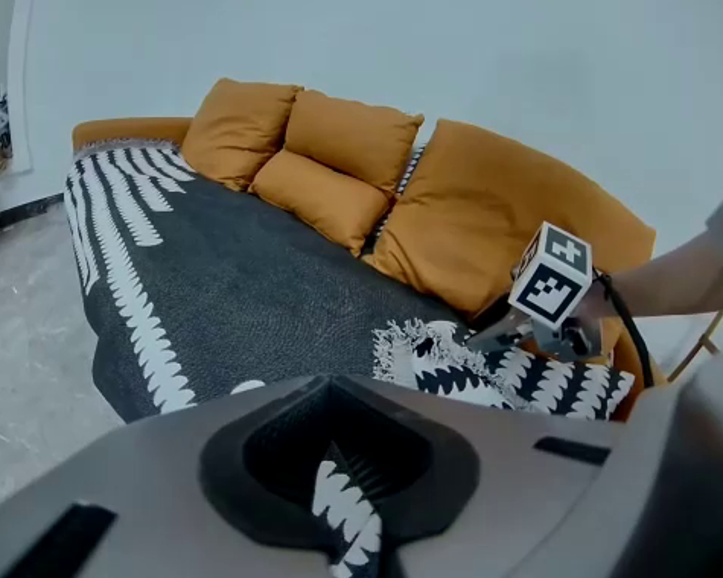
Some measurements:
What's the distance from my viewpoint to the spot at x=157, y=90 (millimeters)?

roughly 690 millimeters

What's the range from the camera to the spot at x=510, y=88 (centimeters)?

roughly 37.5 centimeters

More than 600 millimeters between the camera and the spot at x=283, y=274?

no

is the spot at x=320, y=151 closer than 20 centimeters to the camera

no

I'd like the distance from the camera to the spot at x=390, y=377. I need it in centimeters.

roughly 26.9 centimeters

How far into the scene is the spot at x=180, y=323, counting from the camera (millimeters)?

roughly 221 millimeters

